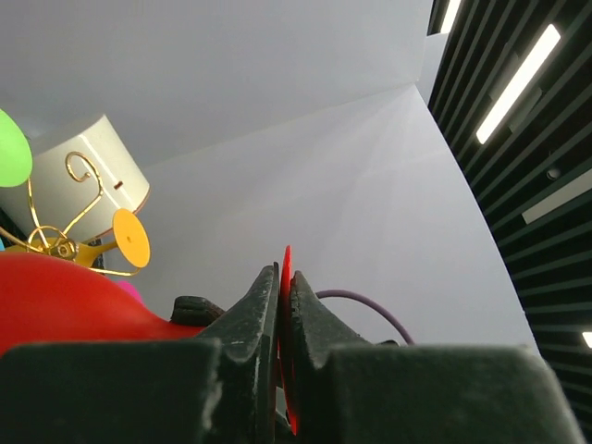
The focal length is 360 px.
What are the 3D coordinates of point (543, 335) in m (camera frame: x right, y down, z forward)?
(1.956, 0.853, 2.757)

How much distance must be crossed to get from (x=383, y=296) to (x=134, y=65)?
0.739 metres

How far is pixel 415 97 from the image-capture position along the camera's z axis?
38.33 inches

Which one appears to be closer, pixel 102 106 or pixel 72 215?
pixel 72 215

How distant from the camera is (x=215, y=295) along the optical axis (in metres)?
0.912

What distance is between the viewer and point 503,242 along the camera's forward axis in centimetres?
297.2

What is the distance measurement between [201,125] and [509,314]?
87.7 centimetres

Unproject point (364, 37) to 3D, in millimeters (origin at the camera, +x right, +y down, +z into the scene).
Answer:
(177, -438, 842)

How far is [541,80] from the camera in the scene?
2225 mm

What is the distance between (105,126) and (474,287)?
2.705ft

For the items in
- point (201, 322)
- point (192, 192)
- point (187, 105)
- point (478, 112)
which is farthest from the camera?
point (478, 112)

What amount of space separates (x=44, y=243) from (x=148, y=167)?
78.1cm

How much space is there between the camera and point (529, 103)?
2.359m

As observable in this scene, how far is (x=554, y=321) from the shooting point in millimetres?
2612

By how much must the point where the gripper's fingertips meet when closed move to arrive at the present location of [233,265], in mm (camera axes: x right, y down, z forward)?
(-141, 84, 777)

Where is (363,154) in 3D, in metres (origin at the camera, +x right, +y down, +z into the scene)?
(0.192, -0.184, 0.945)

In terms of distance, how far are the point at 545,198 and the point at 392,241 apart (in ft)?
7.083

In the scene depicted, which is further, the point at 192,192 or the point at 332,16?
the point at 192,192

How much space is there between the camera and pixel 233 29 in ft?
2.420

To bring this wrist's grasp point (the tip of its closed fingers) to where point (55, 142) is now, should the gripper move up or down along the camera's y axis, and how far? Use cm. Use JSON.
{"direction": "up", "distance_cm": 15.0}

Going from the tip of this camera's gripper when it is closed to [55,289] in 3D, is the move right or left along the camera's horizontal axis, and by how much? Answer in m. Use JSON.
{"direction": "left", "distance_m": 0.095}

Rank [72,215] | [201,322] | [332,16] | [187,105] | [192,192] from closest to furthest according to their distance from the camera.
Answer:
1. [201,322]
2. [72,215]
3. [332,16]
4. [187,105]
5. [192,192]

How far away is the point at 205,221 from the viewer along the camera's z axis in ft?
3.211

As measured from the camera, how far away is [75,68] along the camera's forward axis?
0.723 meters

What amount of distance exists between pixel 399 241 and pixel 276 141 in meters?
0.431

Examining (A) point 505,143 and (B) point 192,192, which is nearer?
(B) point 192,192

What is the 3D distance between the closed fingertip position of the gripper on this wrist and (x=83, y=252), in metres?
0.360
